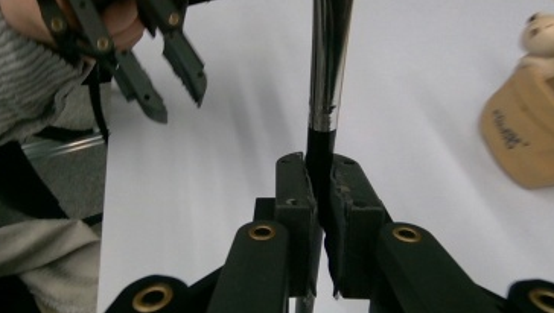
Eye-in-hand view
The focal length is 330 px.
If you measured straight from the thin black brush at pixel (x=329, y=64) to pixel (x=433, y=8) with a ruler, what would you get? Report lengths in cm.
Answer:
about 38 centimetres
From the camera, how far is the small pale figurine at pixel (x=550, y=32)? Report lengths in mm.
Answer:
about 189 millimetres
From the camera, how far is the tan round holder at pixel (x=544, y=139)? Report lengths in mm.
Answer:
about 204 millimetres
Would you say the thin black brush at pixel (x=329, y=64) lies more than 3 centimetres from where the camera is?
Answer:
yes
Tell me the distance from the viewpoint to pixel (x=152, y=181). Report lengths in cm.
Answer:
about 29 centimetres
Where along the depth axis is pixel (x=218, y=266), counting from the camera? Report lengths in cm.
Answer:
about 24 centimetres
